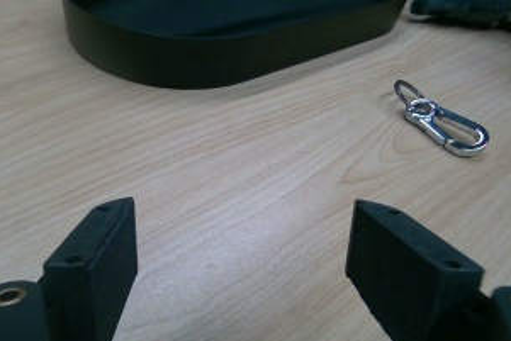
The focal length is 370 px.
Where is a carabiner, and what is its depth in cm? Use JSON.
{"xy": [425, 112], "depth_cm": 22.1}
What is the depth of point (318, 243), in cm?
15.7
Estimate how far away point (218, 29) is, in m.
0.271
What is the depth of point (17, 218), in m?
0.150
